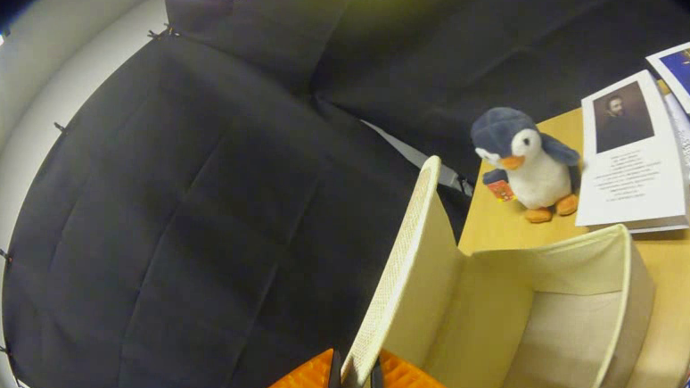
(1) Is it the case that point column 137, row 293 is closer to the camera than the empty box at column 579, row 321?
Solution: No
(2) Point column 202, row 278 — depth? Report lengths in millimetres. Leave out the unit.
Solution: 763
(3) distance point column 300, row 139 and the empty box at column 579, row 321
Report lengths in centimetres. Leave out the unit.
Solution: 94.2
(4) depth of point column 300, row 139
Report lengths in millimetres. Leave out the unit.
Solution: 979
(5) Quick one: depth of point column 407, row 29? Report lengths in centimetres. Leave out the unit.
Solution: 61.3
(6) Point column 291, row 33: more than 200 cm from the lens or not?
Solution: No
